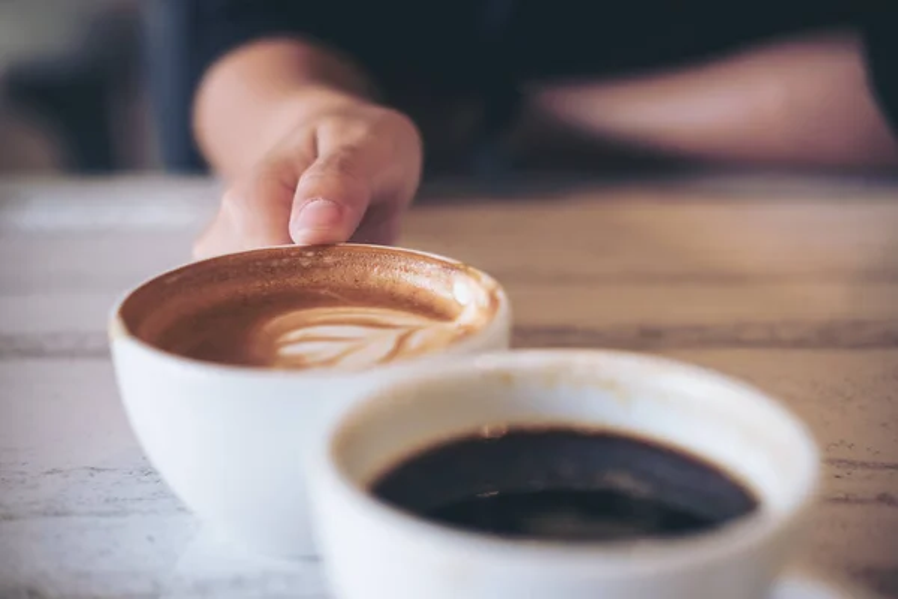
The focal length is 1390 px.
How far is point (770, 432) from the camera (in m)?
0.311
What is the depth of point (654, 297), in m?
0.551
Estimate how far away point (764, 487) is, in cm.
30.9
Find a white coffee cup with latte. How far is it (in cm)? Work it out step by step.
Pixel: (280, 364)
Opposite edges: (139, 439), (472, 268)
Apparent size = sqrt((472 - 139)^2 + (439 - 268)^2) = 374 px
Physical size ≈ 10.0 cm
Depth = focal length * physical size / apparent size = 1390 * 10.0 / 374 = 37.2 cm
